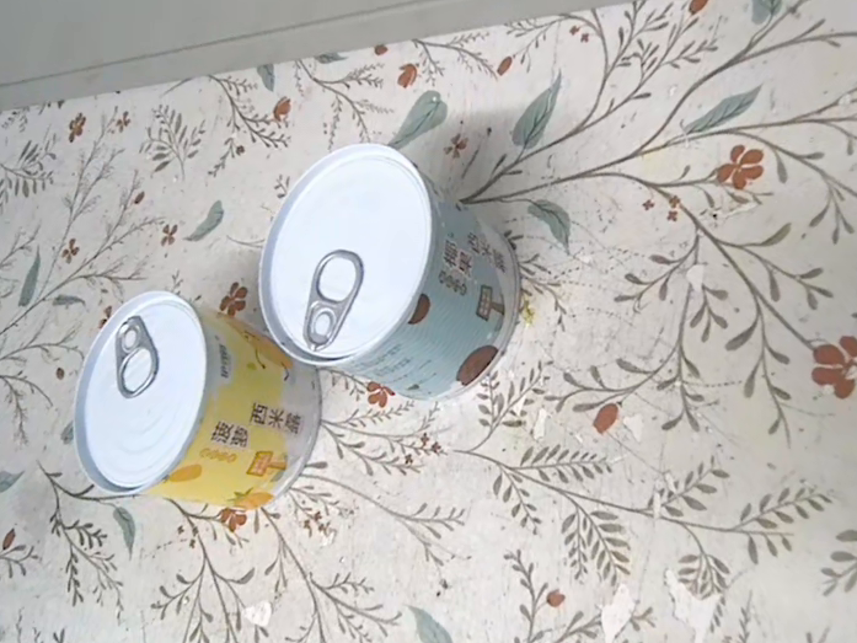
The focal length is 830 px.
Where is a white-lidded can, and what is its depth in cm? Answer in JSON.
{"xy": [391, 277], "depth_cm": 27.4}
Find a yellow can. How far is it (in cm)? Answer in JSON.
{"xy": [194, 400], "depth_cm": 30.3}
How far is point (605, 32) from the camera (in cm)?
33.0
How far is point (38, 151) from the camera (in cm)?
51.5
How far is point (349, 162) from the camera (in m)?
0.295
